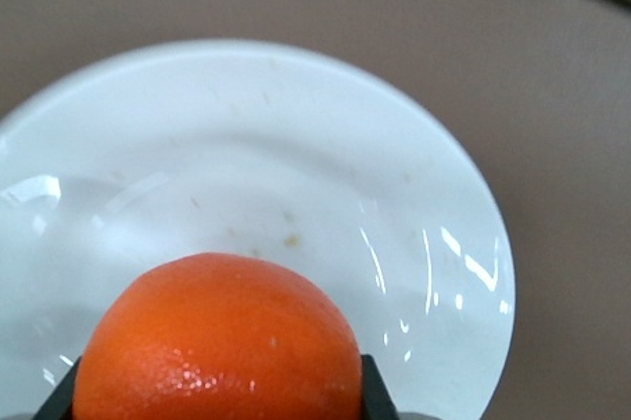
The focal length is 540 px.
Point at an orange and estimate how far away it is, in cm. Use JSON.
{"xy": [217, 390], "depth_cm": 11.5}
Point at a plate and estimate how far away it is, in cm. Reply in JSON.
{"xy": [167, 153], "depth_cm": 20.8}
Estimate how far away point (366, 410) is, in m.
0.124
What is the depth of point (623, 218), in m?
0.244
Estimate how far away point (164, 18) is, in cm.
20.6
